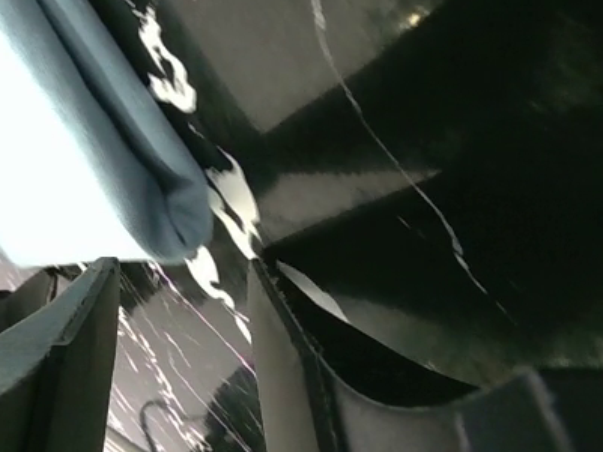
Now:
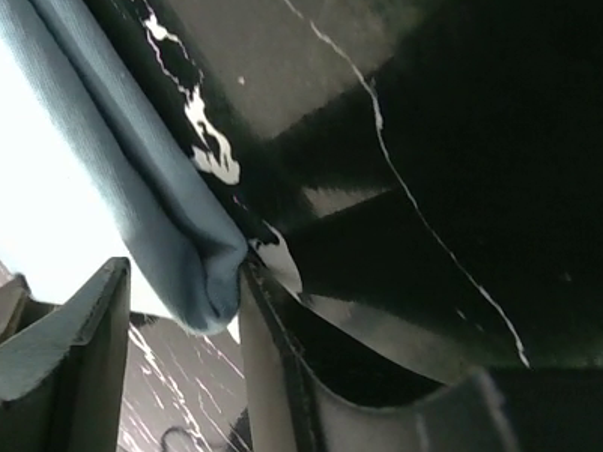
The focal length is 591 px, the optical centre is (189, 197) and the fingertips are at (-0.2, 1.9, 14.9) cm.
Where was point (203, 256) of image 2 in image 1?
[165, 191]
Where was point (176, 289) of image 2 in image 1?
[144, 222]
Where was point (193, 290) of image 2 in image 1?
[158, 221]
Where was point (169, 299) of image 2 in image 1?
[138, 233]
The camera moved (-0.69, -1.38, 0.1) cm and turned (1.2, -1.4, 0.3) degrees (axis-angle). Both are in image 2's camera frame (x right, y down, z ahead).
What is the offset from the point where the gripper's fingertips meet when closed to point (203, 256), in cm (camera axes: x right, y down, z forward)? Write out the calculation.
Same point in image 1: (165, 191)
Lens distortion: small
Corrected for the turn = (165, 191) rotated by (-1.2, 1.4, -0.3) degrees = (179, 203)
Disparity in y = 203 − 256 = -53 px
Pixels from centre = 203 − 197 = 6 px
Depth = (focal length × move down − pixels from centre × move ahead) / disparity = (591 × (-1.38) − 6 × 0.1) / (-53) = (-815.58 − 0.6) / (-53) = -816.18 / (-53) = 15.4 cm
Right of the camera = (x − centre x) × depth / focal length = (203 − 189) × 15.4 / 591 = 0.4 cm
Down from the camera = (y − centre y) × depth / focal length = (256 − 197) × 15.4 / 591 = 1.5 cm
From the fingertips = (right, down, depth) − fingertips = (0.4, 1.5, 15.4) − (-0.2, 1.9, 14.9) = (0.6, -0.4, 0.5) cm
Between the fingers? maybe
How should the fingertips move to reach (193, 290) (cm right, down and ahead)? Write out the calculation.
Same point in image 1: (158, 221)
Lens distortion: small
Corrected for the turn = (158, 221) rotated by (-1.2, 1.4, -0.3) degrees = (173, 234)
Disparity in y = 234 − 290 = -56 px
Pixels from centre = 234 − 197 = 37 px
Depth = (focal length × move down − pixels from centre × move ahead) / disparity = (591 × (-1.38) − 37 × 0.1) / (-56) = (-815.58 − 3.7) / (-56) = -819.28 / (-56) = 14.6 cm
Right of the camera = (x − centre x) × depth / focal length = (193 − 189) × 14.6 / 591 = 0.1 cm
Down from the camera = (y − centre y) × depth / focal length = (290 − 197) × 14.6 / 591 = 2.3 cm
From the fingertips = (right, down, depth) − fingertips = (0.1, 2.3, 14.6) − (-0.2, 1.9, 14.9) = (0.3, 0.4, -0.3) cm
Between the fingers? yes
